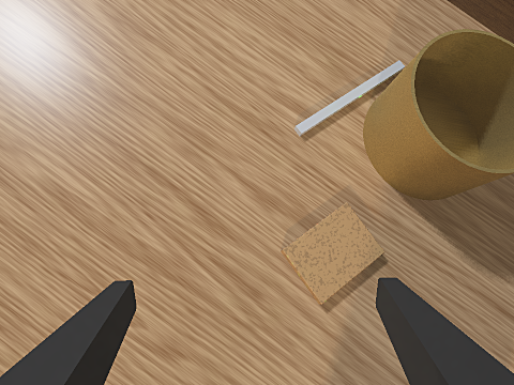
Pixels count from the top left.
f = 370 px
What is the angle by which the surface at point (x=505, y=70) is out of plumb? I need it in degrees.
Roughly 0°
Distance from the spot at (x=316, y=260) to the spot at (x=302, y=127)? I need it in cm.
Roughly 11.5 cm
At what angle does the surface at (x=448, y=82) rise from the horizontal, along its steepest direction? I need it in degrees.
Roughly 90°
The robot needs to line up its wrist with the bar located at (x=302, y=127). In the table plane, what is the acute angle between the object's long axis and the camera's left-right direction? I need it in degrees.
Roughly 36°
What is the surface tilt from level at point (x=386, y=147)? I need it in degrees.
Roughly 90°
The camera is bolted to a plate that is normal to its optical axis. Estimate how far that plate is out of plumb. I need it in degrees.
Roughly 73°
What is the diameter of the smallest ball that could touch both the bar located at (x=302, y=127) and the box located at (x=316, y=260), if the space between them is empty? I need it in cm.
Roughly 7.1 cm
